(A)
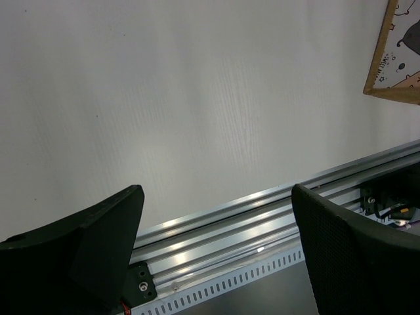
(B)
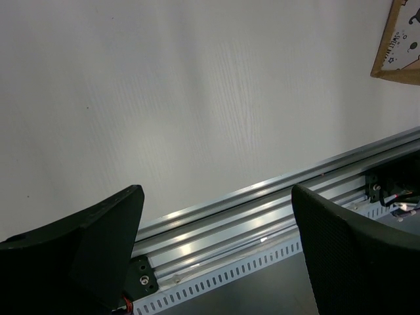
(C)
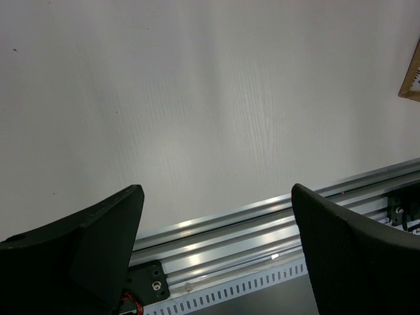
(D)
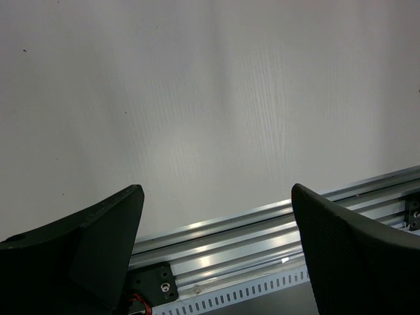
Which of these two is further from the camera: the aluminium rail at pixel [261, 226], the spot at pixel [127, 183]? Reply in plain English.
The aluminium rail at pixel [261, 226] sits farther back.

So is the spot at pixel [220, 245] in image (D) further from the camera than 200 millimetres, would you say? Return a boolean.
True

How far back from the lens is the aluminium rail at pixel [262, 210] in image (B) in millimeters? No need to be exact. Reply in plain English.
Close to 428 millimetres.

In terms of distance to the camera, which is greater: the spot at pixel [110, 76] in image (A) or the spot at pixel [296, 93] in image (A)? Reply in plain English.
That's the spot at pixel [296, 93] in image (A).

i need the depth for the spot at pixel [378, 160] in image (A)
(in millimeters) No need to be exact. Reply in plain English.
It's 492 millimetres away.

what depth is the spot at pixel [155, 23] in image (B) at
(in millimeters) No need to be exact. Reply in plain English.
Around 297 millimetres.

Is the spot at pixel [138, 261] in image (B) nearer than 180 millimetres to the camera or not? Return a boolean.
False

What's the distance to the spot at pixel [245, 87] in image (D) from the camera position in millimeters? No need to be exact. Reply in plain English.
332 millimetres.

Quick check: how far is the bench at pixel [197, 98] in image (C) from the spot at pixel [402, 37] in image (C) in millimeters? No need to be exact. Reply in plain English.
I'd say 319 millimetres.

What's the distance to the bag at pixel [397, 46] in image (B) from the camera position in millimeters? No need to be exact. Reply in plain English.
Maybe 382 millimetres.

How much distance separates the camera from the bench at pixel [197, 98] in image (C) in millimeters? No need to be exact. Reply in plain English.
About 333 millimetres.

